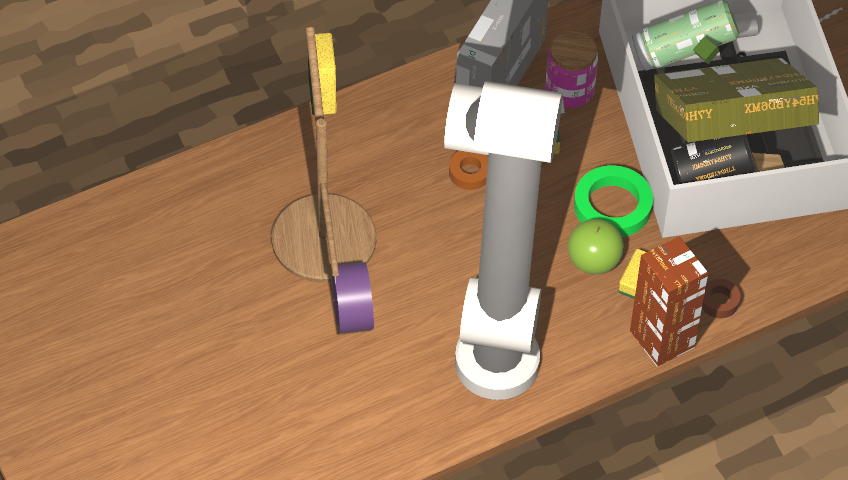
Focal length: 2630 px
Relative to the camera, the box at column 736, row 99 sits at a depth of 3.78 m.
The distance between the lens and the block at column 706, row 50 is 3.94 m.
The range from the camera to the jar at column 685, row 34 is 3.97 m.
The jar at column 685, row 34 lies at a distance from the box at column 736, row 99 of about 0.23 m.
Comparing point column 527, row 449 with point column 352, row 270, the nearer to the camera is point column 352, row 270.
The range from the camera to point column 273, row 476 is 3.63 m.
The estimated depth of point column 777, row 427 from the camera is 4.74 m.
